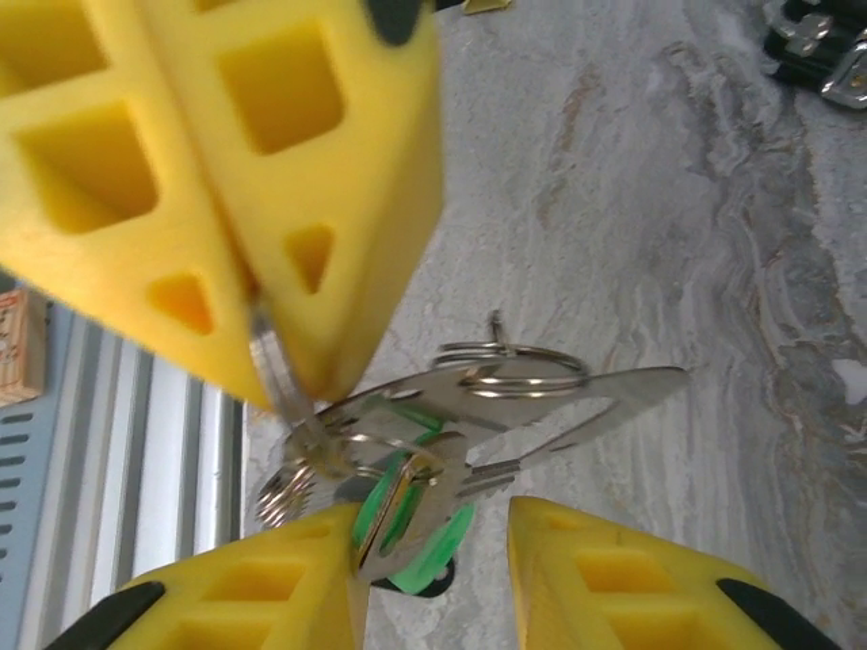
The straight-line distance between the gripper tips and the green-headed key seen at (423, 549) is 1.2 centimeters.
